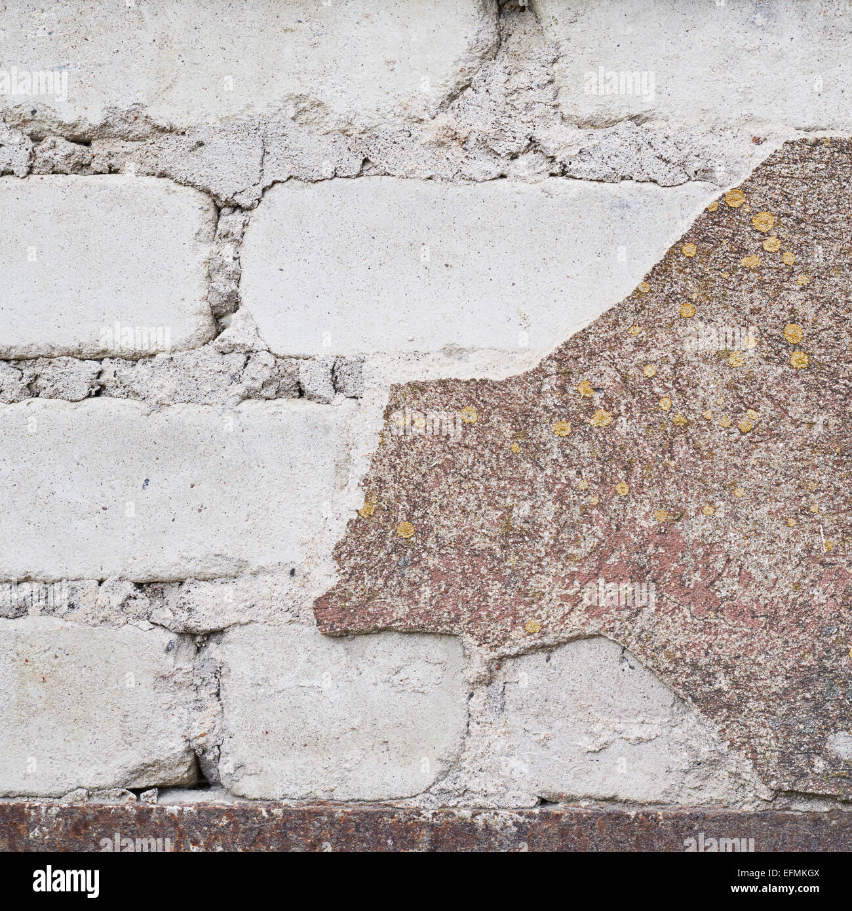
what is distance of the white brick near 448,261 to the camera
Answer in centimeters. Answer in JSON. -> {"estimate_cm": 54.6}
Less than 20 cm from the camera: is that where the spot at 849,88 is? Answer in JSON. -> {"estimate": false}
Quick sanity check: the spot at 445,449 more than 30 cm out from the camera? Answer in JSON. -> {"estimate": true}
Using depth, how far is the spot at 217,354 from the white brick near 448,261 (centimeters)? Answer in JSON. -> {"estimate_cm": 12.6}
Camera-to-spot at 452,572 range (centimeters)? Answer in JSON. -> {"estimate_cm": 53.1}
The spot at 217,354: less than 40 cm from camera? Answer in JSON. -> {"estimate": false}
